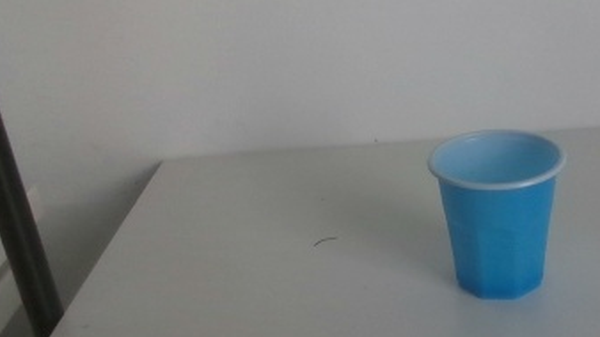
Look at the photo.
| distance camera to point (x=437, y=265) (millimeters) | 467 |
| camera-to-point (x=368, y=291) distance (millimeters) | 452 |
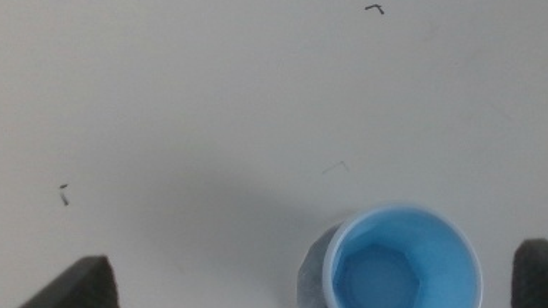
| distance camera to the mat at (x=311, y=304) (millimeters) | 357 |
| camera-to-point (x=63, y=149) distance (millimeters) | 389 |
